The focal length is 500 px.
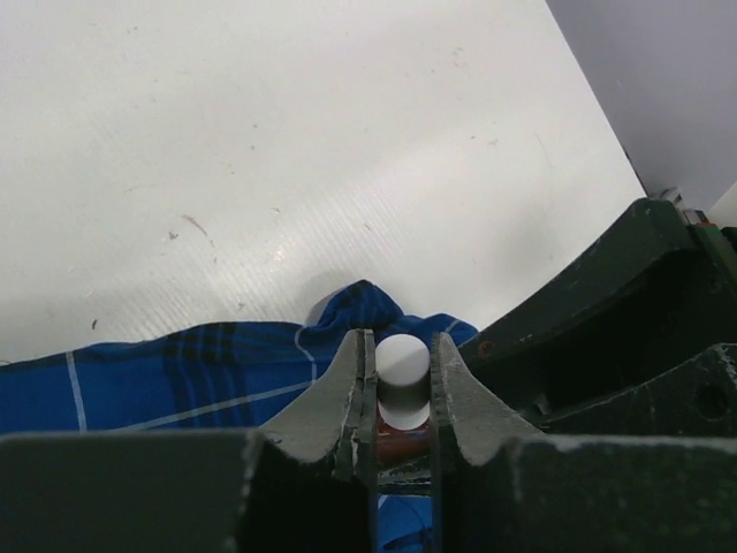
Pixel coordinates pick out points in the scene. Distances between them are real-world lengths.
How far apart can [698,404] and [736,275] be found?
1.45 inches

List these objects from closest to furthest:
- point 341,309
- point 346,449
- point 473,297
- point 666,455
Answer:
point 666,455 → point 346,449 → point 341,309 → point 473,297

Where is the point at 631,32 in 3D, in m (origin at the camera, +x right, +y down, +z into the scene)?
(0.302, -0.280, 0.548)

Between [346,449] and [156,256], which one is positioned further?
[156,256]

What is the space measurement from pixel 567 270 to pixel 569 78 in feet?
1.615

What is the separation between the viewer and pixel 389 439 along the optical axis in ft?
0.504

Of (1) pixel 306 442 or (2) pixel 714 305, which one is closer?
(1) pixel 306 442

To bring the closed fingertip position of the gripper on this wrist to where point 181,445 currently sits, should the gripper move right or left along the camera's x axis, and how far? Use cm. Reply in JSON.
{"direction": "left", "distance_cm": 2.5}

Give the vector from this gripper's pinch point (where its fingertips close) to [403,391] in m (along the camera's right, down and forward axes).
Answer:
(-0.003, 0.009, -0.024)

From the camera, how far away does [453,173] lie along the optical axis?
1.464 ft

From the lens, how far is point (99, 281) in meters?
0.302

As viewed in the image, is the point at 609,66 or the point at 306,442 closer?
the point at 306,442

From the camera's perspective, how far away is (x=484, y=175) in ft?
1.521

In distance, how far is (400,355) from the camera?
0.416 feet

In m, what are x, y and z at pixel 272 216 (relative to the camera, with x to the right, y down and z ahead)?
(-0.067, -0.042, 0.359)

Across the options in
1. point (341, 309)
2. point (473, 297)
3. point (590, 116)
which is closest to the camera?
point (341, 309)

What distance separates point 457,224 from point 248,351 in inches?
8.86

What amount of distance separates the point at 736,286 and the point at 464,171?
1.145ft

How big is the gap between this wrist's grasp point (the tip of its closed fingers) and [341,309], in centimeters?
20.1

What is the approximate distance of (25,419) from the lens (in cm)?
23.3

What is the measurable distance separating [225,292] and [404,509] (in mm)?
175

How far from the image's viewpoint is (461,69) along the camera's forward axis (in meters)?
0.475

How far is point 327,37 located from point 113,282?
0.822ft

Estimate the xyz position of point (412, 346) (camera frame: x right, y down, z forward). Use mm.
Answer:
(12, 18, 129)

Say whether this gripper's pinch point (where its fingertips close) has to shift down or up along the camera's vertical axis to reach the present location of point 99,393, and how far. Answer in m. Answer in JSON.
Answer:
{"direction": "down", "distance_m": 0.036}

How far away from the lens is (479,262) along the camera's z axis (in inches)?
17.44

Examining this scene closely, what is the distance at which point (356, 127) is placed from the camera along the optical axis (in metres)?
0.405
